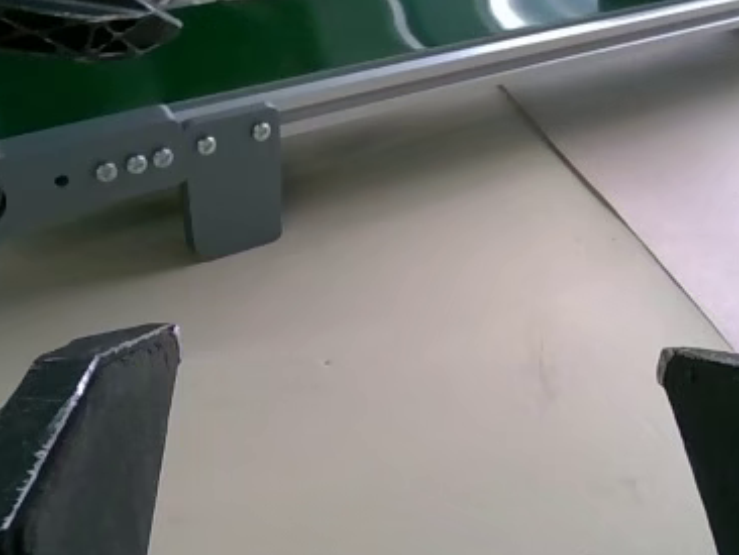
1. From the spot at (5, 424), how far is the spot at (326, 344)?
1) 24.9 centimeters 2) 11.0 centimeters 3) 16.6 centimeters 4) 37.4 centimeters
1
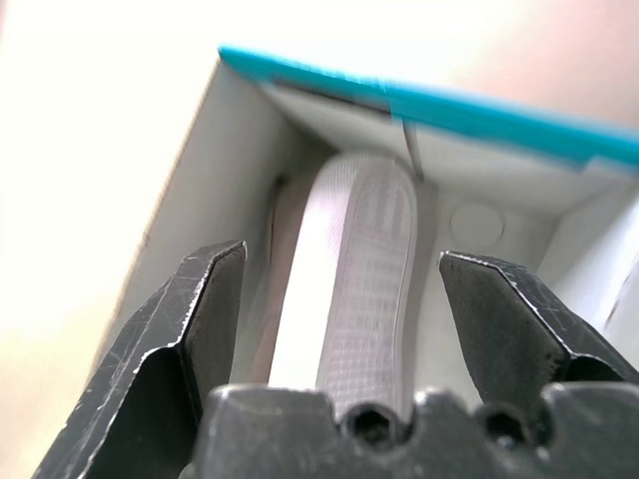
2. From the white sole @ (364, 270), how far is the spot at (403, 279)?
3.0 centimeters
